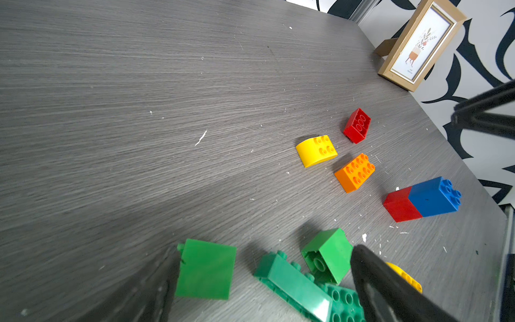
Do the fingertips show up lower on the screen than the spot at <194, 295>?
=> no
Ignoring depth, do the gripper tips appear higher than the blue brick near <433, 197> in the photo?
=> no
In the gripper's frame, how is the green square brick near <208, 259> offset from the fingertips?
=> left: 38 mm / down: 33 mm / forward: 21 mm
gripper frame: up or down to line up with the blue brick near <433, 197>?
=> down
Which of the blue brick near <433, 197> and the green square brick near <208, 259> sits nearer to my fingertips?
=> the green square brick
